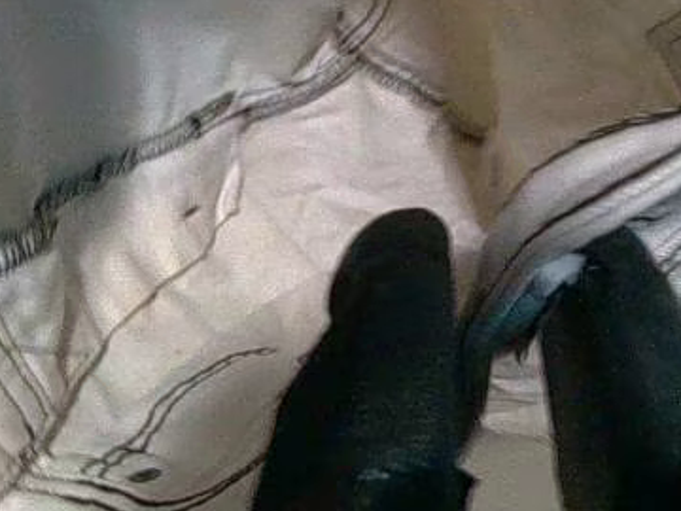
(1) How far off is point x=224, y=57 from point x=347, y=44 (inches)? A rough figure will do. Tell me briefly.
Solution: Straight line: 2 inches.
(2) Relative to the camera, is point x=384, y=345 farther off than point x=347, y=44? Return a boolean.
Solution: false
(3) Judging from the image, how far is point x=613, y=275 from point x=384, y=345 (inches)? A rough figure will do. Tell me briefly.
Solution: 1 inch
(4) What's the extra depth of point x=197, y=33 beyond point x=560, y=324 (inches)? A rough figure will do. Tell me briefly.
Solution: Approximately 8 inches.
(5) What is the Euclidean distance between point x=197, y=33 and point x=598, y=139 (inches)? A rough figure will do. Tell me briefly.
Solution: Straight line: 9 inches.
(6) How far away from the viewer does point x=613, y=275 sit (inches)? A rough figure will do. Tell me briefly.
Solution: Its depth is about 3 inches.
